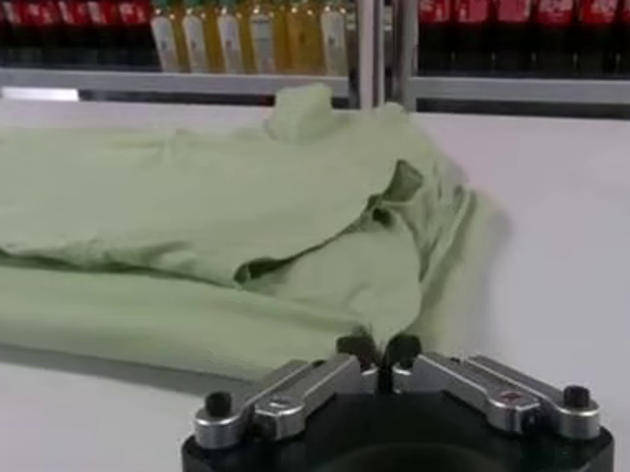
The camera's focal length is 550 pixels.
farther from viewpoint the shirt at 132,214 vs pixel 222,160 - pixel 222,160
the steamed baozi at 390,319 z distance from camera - no steamed baozi in view
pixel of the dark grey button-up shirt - no dark grey button-up shirt in view
